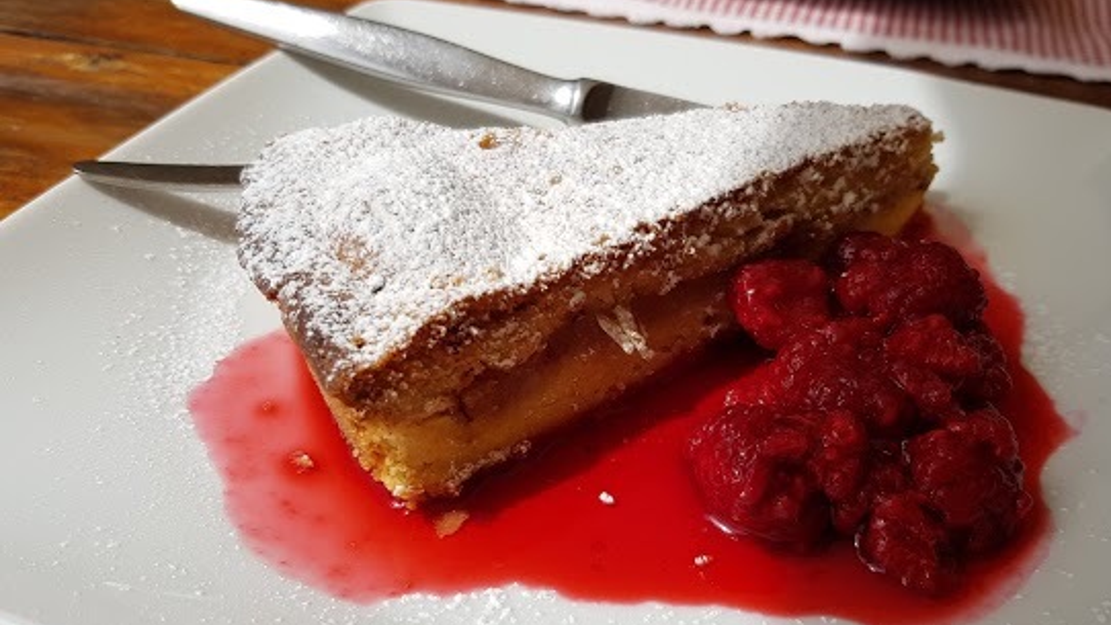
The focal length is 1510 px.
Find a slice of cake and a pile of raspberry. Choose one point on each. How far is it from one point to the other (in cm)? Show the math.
Slice of cake: at (542, 257), depth: about 26.0 cm
Pile of raspberry: at (868, 414), depth: about 25.3 cm
Difference across the image: about 6.1 cm
Depth difference = 26.0 - 25.3 = 0.7 cm
Distance = sqrt(difference across the image^2 + depth difference^2) = sqrt(6.1^2 + 0.7^2) = 6.1 cm
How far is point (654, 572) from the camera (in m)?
0.247
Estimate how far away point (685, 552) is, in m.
0.251
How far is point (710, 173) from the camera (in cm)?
27.7
